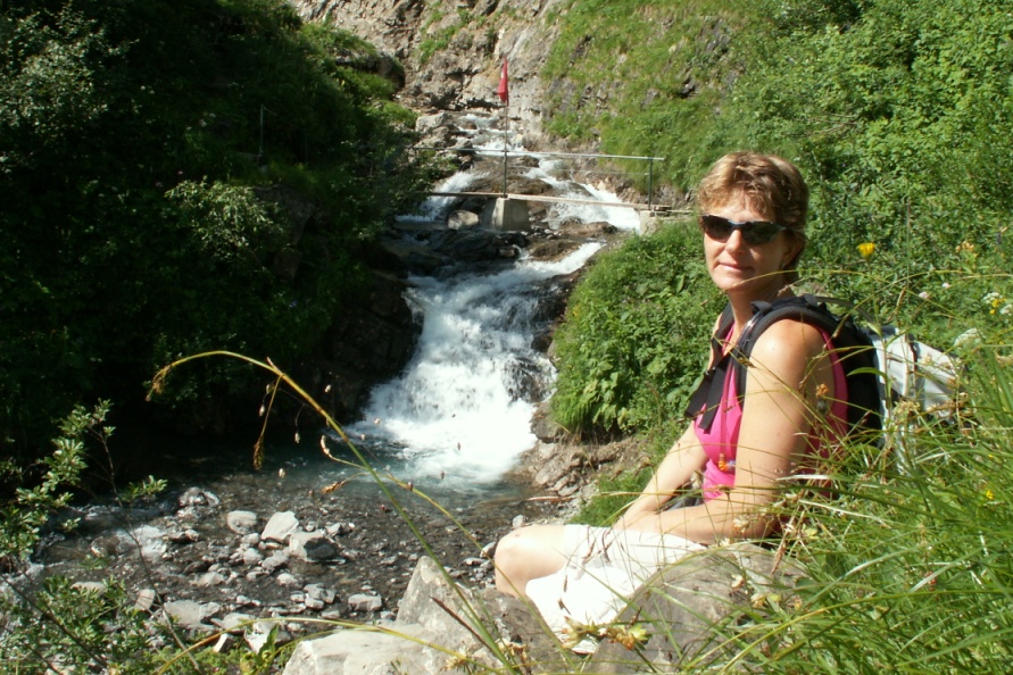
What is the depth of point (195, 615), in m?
7.045
